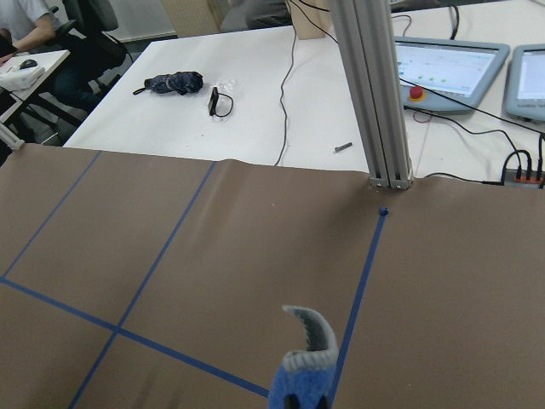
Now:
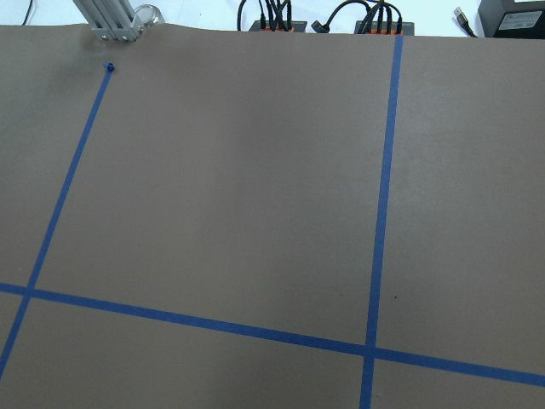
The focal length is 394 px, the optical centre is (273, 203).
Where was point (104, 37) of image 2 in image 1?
[378, 185]
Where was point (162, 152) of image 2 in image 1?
[447, 298]
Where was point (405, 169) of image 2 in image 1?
out of view
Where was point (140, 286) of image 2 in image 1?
out of view
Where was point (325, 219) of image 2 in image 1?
out of view
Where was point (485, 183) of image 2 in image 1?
out of view
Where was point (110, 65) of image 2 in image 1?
[385, 209]
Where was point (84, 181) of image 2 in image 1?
[370, 315]
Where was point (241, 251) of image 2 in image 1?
out of view
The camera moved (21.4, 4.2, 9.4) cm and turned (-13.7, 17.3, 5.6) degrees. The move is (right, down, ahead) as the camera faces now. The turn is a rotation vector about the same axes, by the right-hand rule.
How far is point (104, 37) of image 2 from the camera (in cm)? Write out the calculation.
Match in image 1: (378, 185)
Lens distortion: small
Without the rotation = (378, 185) rotated by (13.7, -17.3, -5.6) degrees = (251, 85)
Parallax in x = 251 - 104 = 147 px
Pixels from centre = 251 - 273 = -22 px
Depth = (focal length * move right - pixels from centre * move ahead) / parallax = (394 * 21.4 - (-22) * 9.4) / 147 = (8431.6 - (-206.8)) / 147 = 8638.4 / 147 = 58.8 cm
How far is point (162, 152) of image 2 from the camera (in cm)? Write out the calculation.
Match in image 1: (447, 298)
Lens distortion: small
Without the rotation = (447, 298) rotated by (13.7, -17.3, -5.6) degrees = (319, 188)
Parallax in x = 319 - 162 = 157 px
Pixels from centre = 319 - 273 = 46 px
Depth = (focal length * move right - pixels from centre * move ahead) / parallax = (394 * 21.4 - 46 * 9.4) / 157 = (8431.6 - 432.4) / 157 = 7999.2 / 157 = 51.0 cm
